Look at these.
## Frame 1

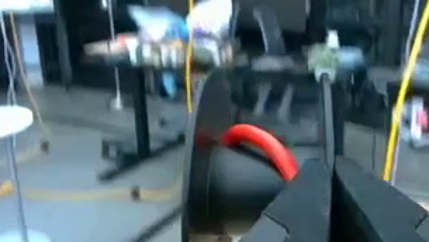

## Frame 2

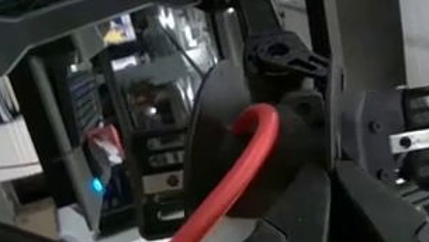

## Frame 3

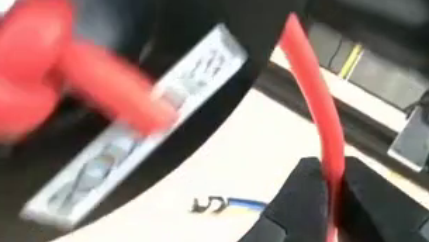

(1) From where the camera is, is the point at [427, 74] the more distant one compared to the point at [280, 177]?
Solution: no
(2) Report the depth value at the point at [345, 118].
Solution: roughly 0.66m
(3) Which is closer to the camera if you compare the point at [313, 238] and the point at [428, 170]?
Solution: the point at [313, 238]
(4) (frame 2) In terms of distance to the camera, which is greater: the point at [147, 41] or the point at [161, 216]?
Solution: the point at [147, 41]
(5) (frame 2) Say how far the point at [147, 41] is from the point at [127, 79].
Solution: roughly 0.34m
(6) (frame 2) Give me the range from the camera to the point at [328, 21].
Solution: roughly 3.34m
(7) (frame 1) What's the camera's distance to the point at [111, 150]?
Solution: roughly 3.57m
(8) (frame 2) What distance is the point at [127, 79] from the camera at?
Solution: roughly 3.66m
